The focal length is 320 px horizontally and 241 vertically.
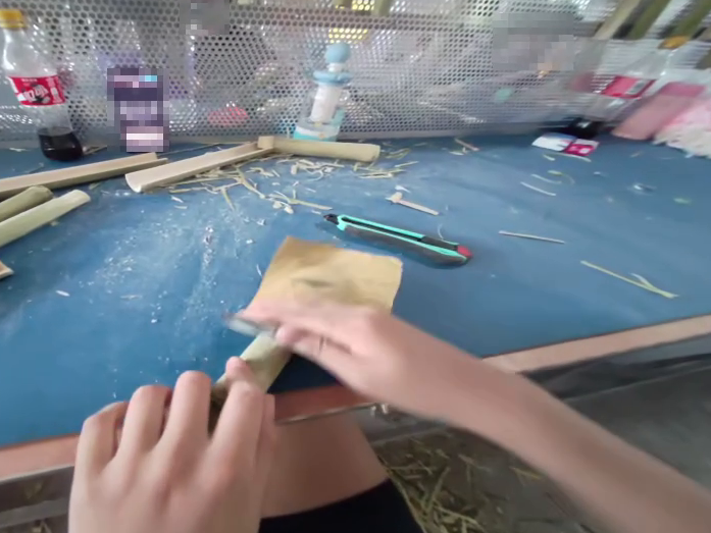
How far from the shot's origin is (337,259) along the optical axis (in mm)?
326

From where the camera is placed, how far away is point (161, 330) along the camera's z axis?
0.233 m

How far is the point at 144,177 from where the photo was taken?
1.202 feet

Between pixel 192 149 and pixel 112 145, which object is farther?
pixel 192 149

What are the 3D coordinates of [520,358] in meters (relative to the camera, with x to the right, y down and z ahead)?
(0.119, 0.094, 0.342)

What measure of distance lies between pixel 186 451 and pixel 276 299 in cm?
14.5

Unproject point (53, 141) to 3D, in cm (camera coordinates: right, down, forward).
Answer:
(-43.7, -24.9, 34.2)

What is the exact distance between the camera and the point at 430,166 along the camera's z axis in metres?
0.632

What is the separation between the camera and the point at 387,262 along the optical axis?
13.11 inches

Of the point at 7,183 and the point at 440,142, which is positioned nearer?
the point at 7,183

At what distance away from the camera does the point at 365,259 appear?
0.328 m

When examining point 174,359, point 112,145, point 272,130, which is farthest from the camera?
point 272,130

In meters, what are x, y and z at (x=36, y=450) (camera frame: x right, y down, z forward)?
(-0.181, 0.149, 0.155)

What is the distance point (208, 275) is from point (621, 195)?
0.665m

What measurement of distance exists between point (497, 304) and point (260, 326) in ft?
0.798

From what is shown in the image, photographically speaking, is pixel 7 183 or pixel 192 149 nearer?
pixel 7 183

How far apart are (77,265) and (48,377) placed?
0.136 metres

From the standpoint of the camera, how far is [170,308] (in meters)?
0.250

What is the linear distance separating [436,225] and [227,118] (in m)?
0.436

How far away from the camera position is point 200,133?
514 millimetres

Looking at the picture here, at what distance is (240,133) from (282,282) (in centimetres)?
45.0

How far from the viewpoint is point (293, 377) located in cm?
23.7

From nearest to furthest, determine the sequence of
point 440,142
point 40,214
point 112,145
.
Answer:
point 40,214, point 112,145, point 440,142
